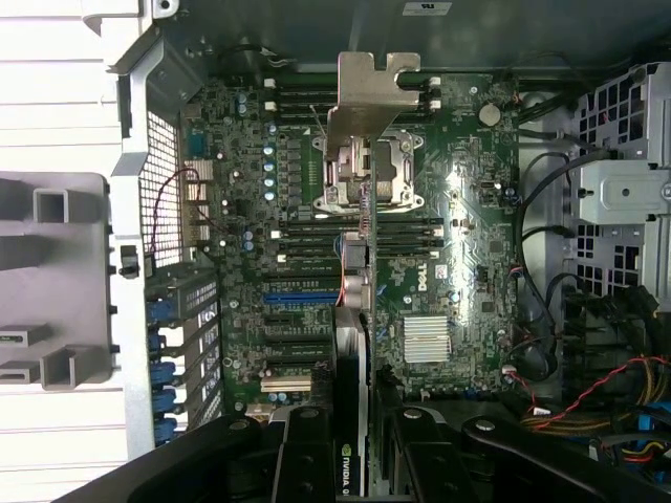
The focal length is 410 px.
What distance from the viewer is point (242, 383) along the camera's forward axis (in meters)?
0.396

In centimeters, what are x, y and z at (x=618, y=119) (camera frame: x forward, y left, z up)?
(34.0, -23.7, 11.4)

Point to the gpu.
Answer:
(356, 335)

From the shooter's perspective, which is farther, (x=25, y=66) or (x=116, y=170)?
(x=25, y=66)

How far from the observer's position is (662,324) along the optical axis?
311 mm

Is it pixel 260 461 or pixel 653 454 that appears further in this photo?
pixel 653 454

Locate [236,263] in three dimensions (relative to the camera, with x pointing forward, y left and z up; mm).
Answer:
(388, 92, -7)

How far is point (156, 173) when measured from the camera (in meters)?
0.294

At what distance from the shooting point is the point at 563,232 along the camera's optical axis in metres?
0.402

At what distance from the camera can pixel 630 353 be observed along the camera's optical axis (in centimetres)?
32.2

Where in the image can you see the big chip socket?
(363, 173)

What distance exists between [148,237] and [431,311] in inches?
10.09

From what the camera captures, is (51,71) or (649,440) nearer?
(649,440)

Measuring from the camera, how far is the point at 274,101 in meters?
0.368

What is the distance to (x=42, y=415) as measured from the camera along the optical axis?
0.414 metres

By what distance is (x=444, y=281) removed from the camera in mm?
393

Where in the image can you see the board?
(460, 241)

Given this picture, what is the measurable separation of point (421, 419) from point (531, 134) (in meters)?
0.368

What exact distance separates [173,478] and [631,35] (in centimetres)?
40.6

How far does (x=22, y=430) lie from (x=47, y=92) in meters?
0.337
